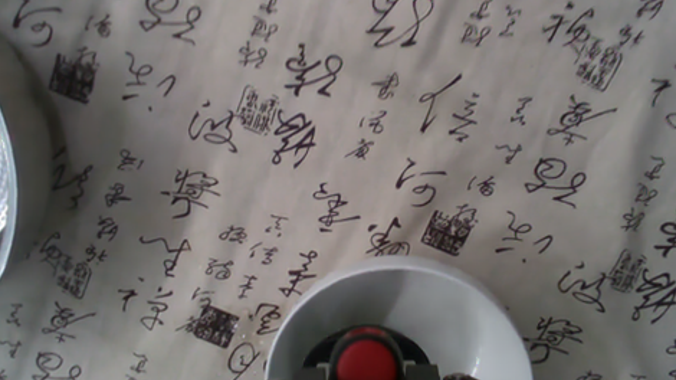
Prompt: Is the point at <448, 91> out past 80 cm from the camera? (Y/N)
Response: N

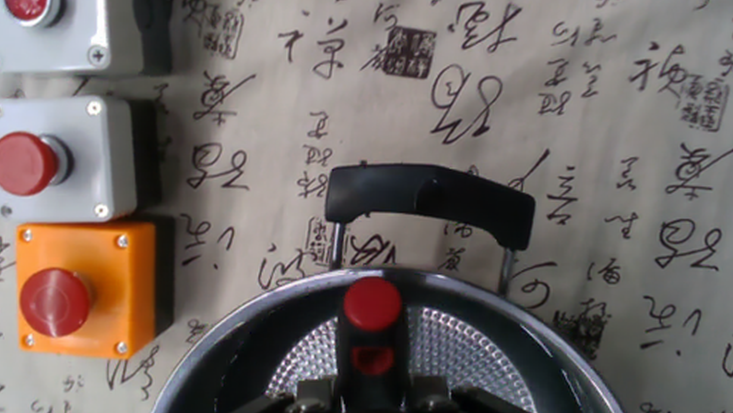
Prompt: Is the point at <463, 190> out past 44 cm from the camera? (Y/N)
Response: N

